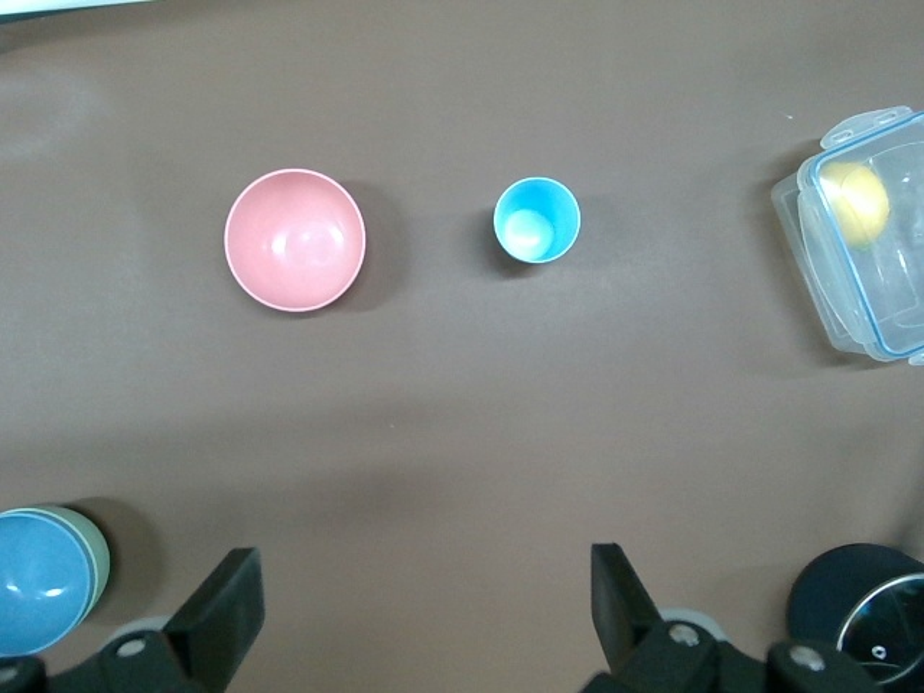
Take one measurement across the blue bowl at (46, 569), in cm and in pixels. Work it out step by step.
True span ≈ 12.5 cm
Opposite edges: (47, 517), (47, 647)
Span in the image = 647 - 517 = 130 px
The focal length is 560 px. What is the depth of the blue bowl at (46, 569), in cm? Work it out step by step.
Depth = focal length * true span / span in the image = 560 * 12.5 / 130 = 53.8 cm
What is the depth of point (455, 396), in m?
0.581
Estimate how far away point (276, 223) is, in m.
0.559
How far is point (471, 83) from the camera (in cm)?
56.7
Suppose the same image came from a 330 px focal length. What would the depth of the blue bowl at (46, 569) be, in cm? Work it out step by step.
Depth = focal length * true span / span in the image = 330 * 12.5 / 130 = 31.7 cm
